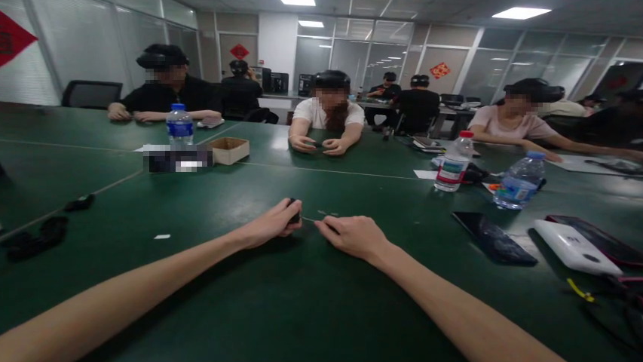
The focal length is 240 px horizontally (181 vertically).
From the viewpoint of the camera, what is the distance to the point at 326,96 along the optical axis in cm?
121.9

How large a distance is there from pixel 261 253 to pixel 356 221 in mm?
172

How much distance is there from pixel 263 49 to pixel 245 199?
728.3 cm

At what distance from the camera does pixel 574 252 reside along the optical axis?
1.577ft

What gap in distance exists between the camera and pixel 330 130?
1295 mm

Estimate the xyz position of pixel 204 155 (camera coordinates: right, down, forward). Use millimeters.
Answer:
(-352, -104, 714)

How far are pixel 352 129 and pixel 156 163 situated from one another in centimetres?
80.9

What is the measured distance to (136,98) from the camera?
144.2 cm

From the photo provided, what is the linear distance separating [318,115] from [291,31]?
602.2cm

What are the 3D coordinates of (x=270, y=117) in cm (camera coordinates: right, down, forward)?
(-79.8, -131.8, 356.0)

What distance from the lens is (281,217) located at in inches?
17.05

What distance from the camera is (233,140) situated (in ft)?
2.82

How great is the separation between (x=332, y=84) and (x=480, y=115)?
1.00m

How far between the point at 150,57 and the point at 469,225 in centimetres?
181.4

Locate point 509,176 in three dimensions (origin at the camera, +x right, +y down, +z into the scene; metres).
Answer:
(0.480, -0.021, 0.633)

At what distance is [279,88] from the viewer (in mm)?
3845

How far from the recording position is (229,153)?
2.465ft

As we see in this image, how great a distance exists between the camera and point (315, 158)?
895mm
